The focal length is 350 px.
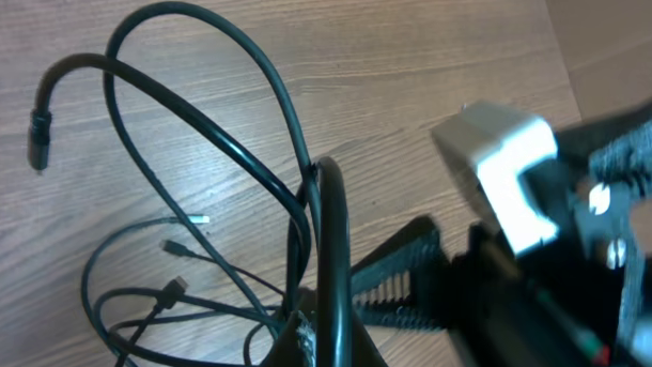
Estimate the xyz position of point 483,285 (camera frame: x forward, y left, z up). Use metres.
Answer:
(0.159, -0.073, -0.047)

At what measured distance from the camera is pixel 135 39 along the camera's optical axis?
40.6 centimetres

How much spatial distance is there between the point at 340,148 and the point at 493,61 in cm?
39.9

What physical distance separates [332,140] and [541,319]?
15.61 inches

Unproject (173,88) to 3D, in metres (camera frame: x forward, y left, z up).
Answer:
(0.416, 0.181, 0.113)

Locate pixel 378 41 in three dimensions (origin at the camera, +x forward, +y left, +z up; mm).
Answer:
(560, -86, 229)

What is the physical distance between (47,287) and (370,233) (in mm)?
376

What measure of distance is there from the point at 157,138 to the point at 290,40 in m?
0.227

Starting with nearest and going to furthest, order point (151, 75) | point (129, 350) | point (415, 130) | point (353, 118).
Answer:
1. point (129, 350)
2. point (151, 75)
3. point (353, 118)
4. point (415, 130)

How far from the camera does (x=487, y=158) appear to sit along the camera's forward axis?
0.098 meters

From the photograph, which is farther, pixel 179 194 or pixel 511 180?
pixel 179 194

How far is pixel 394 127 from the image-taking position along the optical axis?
0.547 meters

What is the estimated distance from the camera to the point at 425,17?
2.009 feet

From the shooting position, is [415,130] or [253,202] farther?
[415,130]

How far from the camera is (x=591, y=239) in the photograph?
3.76 inches

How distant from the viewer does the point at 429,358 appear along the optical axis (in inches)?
20.31

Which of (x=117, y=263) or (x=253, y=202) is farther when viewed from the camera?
(x=253, y=202)

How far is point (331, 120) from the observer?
502 mm

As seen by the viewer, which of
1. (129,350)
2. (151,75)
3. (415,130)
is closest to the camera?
(129,350)

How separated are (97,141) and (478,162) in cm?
40.2

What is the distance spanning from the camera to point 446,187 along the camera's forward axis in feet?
1.890

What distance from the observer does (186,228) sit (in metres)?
0.400

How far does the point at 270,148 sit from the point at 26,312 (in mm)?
301
